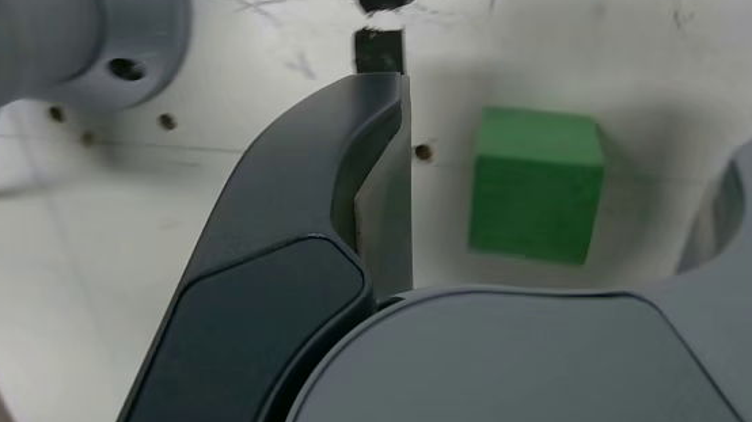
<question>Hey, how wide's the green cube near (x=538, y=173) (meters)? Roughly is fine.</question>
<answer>0.04 m.</answer>
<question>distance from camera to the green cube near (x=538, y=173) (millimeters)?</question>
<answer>151 mm.</answer>
